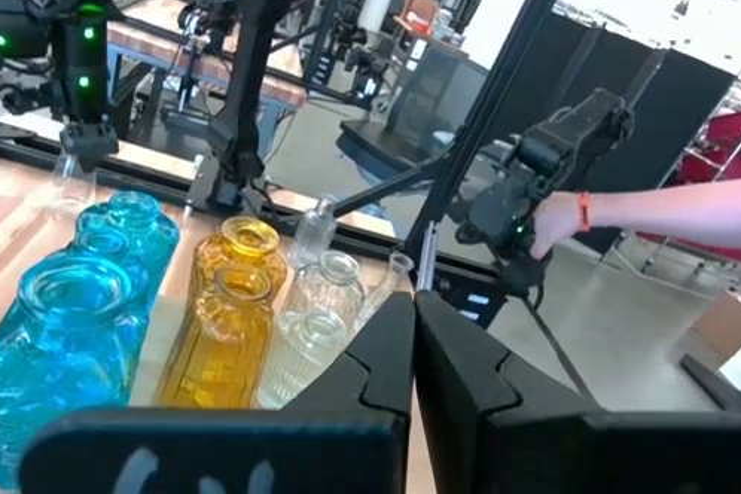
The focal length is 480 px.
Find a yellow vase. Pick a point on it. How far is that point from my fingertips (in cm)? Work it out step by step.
Where the fingertips would meet: at (416, 315), depth: about 11.0 cm
Yellow vase: at (212, 374), depth: about 30.7 cm
Ahead = object depth - fingertip depth = 30.7 - 11.0 = 19.7 cm
Right of the fingertips: about -11.2 cm
Down from the fingertips: about 7.3 cm
Distance = sqrt(ahead^2 + right^2 + down^2) = sqrt(19.7^2 + (-11.2)^2 + 7.3^2) = 23.8 cm
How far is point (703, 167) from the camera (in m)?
4.095
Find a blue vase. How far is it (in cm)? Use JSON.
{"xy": [52, 368], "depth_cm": 21.7}
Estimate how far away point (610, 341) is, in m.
2.943
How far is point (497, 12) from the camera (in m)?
4.138
